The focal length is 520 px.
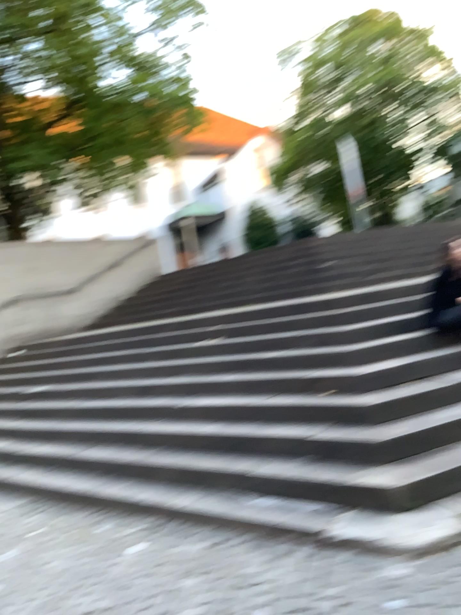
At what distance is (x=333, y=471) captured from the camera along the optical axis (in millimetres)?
3246

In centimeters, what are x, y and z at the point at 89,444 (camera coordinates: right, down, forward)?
(-132, 135, 487)

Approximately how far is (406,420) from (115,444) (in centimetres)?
262

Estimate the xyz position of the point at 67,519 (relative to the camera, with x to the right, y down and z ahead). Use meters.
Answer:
(-1.21, 1.63, 3.87)

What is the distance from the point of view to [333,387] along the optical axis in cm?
413

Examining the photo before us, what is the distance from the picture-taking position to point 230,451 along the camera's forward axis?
155 inches

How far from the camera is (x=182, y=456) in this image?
4191mm

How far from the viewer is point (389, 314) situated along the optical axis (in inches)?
195

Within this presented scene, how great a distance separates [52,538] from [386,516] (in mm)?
2272

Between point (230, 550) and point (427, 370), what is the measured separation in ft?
6.88

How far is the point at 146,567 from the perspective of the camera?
2930 mm

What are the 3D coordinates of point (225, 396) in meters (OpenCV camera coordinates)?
(-0.03, 0.85, 4.61)

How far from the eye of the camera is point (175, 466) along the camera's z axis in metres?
4.14

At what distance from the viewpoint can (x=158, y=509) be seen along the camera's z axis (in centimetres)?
364

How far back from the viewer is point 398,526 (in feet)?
8.94

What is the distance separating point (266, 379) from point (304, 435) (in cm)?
99

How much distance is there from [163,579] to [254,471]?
104cm
